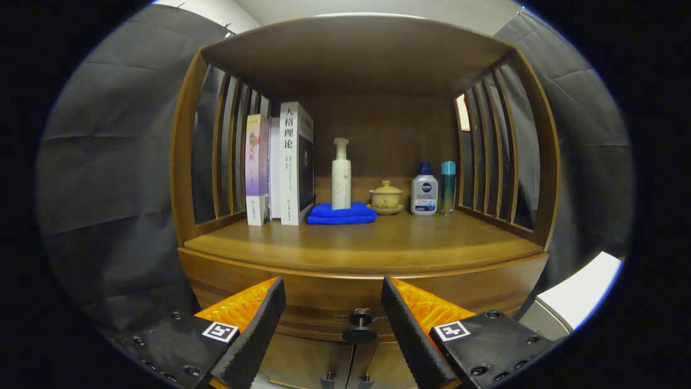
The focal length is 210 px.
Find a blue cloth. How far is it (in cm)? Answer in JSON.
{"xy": [359, 214], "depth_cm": 39.2}
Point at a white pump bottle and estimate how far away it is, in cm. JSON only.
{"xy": [342, 164], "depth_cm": 44.0}
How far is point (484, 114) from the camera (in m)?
0.329
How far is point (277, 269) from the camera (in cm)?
21.2
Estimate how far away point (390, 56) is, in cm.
29.4
